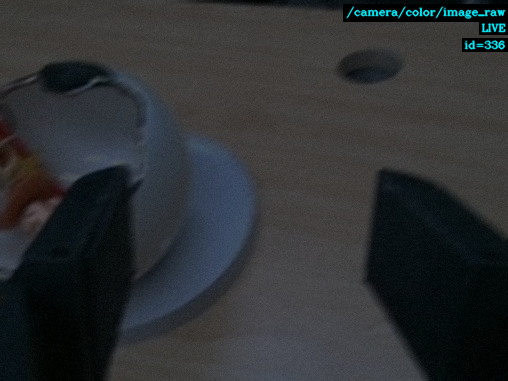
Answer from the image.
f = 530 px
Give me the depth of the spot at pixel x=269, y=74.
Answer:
Somewhere near 44.7 centimeters.
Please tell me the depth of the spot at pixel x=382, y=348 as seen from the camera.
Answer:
The spot at pixel x=382, y=348 sits about 26.6 centimeters away.
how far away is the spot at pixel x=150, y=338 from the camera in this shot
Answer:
Maybe 28.5 centimeters.
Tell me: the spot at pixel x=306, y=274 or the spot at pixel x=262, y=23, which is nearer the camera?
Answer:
Closer: the spot at pixel x=306, y=274
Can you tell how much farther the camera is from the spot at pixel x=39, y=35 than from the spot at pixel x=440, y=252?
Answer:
The spot at pixel x=39, y=35 sits 48.8 centimeters further back.
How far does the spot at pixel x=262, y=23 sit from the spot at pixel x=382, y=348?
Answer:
Close to 34.2 centimeters.
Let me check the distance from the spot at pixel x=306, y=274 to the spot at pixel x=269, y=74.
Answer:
Just about 20.5 centimeters.
